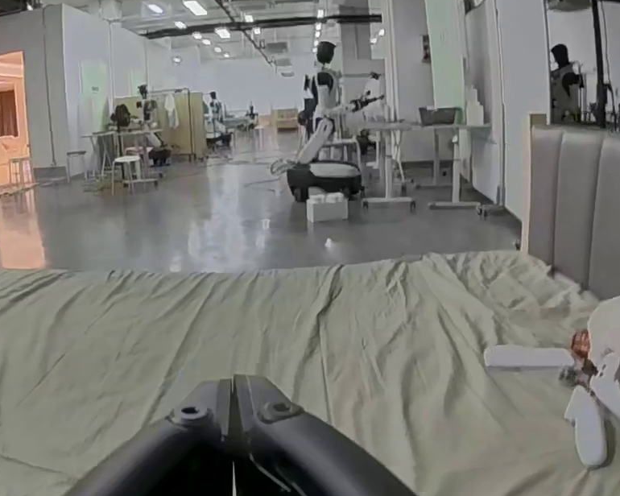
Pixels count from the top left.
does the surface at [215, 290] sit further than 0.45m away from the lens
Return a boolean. True
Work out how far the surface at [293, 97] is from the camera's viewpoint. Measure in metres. 7.12m
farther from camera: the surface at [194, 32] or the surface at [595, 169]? The surface at [194, 32]
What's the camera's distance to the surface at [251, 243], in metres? 3.27m
